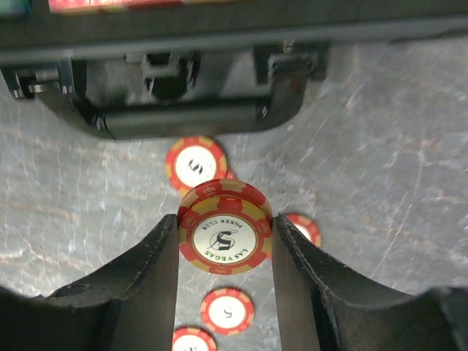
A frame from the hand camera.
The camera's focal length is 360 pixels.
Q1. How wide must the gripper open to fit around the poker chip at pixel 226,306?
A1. 3.9 centimeters

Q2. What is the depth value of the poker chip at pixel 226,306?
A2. 26.4 centimeters

